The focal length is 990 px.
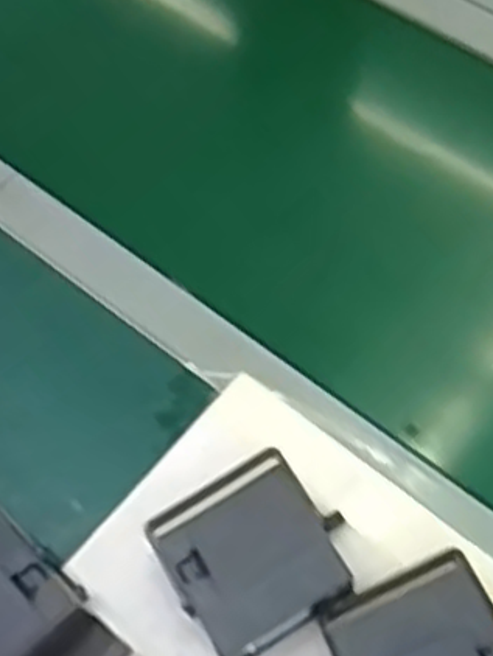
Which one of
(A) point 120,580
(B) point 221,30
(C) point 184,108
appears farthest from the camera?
(C) point 184,108

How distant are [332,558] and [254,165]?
4.511ft

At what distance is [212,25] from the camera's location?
1695 millimetres

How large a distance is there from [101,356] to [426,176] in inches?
38.89

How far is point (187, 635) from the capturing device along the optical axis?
23.40 inches

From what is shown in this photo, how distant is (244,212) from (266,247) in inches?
3.49

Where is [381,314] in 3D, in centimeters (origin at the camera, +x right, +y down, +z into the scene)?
(24.2, -2.5, 174.6)

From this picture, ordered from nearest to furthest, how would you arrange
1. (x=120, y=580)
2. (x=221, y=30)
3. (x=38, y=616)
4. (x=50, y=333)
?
(x=38, y=616) → (x=120, y=580) → (x=50, y=333) → (x=221, y=30)

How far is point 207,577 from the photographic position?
56.7 cm

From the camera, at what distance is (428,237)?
1.60 meters

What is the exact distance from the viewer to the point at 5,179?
763 millimetres

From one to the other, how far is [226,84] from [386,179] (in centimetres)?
37.4

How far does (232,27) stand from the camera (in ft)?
5.41

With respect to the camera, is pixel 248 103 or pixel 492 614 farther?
pixel 248 103

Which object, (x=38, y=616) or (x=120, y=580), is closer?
(x=38, y=616)

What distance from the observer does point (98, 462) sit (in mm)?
650

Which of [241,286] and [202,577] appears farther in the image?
[241,286]

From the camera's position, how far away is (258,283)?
1.84 metres

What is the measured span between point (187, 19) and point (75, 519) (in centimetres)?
123.9

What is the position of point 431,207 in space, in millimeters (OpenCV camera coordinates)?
(300, -196, 1572)

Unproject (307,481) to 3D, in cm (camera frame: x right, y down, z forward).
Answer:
(3.8, 9.2, 60.5)

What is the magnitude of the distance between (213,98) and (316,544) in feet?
4.52

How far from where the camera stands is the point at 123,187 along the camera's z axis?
197.5 centimetres
